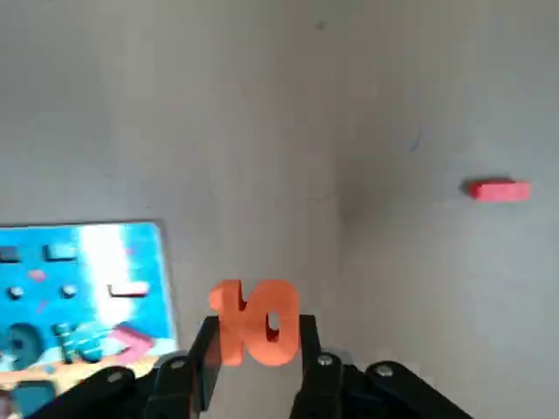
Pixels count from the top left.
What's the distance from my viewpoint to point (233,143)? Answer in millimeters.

235 mm

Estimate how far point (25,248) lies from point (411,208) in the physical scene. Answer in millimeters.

292 mm

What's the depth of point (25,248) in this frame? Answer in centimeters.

25.9 cm

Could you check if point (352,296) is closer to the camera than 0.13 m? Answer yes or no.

no

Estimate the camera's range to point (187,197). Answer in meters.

0.246 m

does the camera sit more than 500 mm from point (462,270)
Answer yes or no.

no

